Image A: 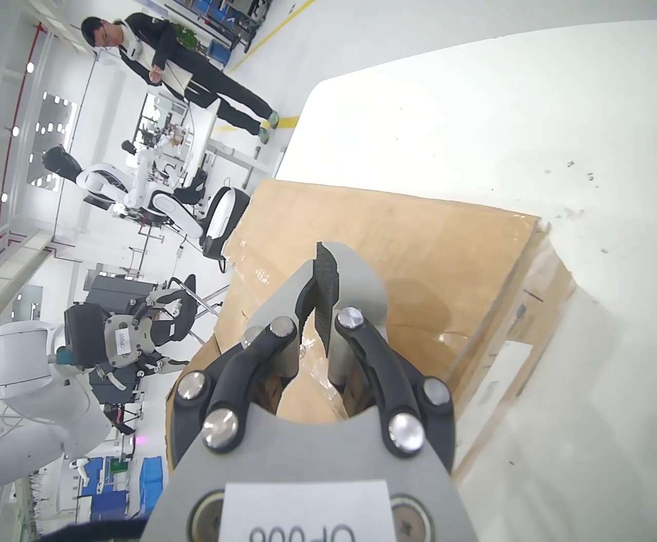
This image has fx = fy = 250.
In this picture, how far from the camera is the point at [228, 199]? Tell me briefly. 2.15 meters from the camera.
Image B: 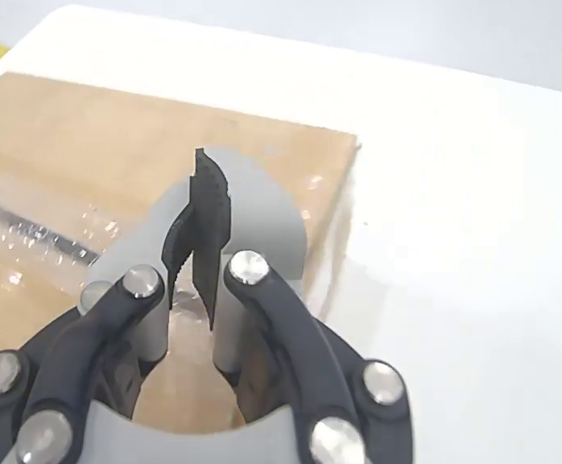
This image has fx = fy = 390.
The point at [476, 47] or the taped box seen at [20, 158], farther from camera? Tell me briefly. The point at [476, 47] is the more distant one.
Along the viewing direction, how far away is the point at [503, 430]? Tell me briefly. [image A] The point at [503, 430] sits about 0.20 meters away.
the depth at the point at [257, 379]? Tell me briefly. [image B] It's 0.09 meters away.
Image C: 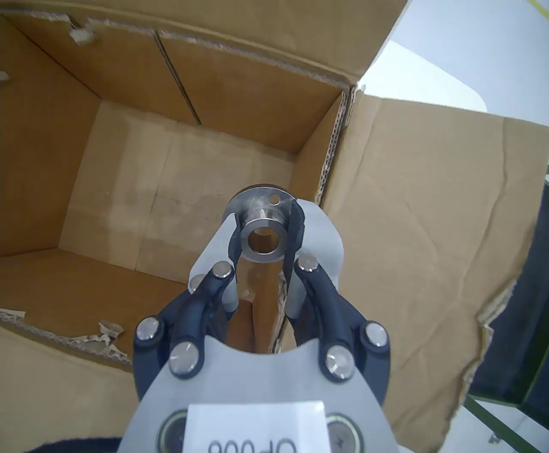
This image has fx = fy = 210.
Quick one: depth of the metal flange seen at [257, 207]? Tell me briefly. Roughly 0.13 meters.
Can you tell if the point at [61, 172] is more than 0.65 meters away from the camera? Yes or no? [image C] No.
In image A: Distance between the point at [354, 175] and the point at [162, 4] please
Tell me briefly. Close to 7.10 meters.
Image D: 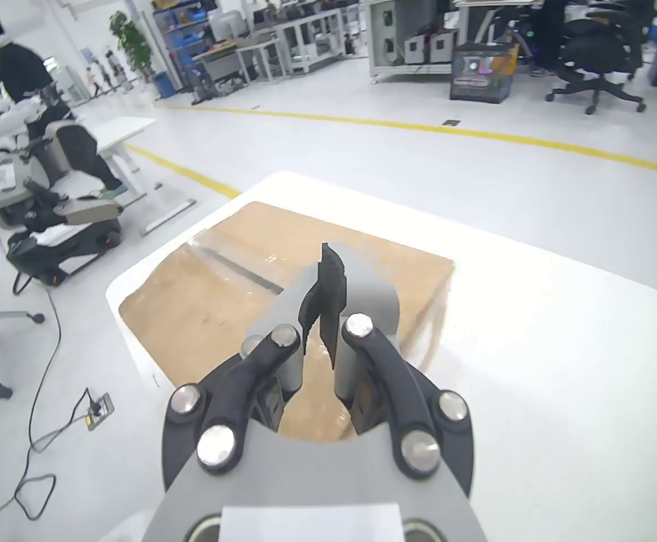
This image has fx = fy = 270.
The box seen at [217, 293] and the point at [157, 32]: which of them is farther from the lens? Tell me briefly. I think the point at [157, 32].
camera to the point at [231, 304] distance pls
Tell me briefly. Its depth is about 0.28 meters.
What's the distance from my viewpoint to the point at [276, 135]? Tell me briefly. 2.74 meters, roughly.
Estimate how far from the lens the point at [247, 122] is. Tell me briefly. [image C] I'd estimate 0.24 meters.
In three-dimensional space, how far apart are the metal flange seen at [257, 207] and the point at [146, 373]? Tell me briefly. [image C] Estimated: 0.09 meters.
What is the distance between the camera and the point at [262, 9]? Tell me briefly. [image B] Around 1.48 meters.
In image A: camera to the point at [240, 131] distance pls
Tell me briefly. Approximately 3.28 meters.
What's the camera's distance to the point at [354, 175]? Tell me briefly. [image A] That's 0.43 meters.
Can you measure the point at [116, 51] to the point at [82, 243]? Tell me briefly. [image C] It comes to 0.25 meters.
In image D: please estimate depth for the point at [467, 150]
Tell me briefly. I'd estimate 1.84 meters.
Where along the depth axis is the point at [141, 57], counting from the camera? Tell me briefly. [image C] Roughly 0.17 meters from the viewpoint.
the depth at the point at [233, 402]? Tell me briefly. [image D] Depth: 0.07 meters.
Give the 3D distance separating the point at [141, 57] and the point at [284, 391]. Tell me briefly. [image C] I'd say 0.24 meters.
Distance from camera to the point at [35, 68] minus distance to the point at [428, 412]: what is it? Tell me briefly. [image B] The point at [35, 68] sits 0.23 meters further back.
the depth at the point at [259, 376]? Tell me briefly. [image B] 0.09 meters.
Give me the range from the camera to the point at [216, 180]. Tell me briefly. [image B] Maybe 0.11 meters.
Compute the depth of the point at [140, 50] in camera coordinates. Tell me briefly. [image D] Roughly 4.94 meters.
